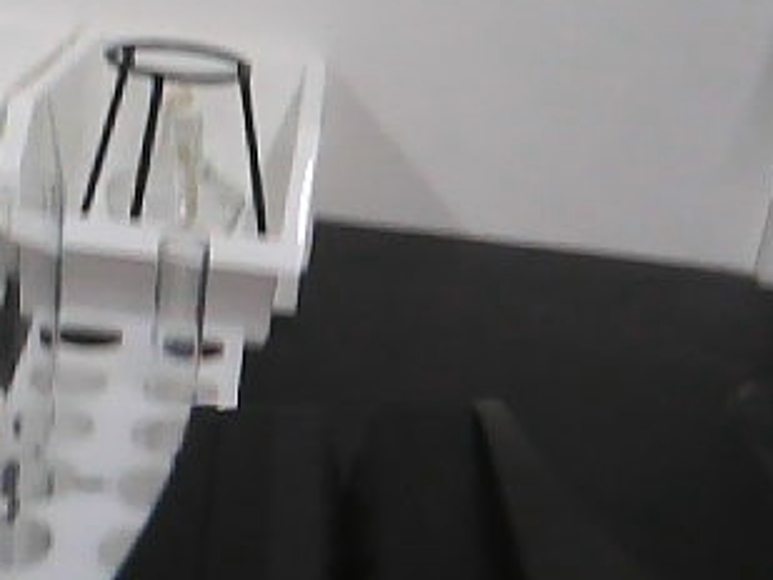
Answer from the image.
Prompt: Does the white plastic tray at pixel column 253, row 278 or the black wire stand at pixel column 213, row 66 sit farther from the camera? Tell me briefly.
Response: That's the black wire stand.

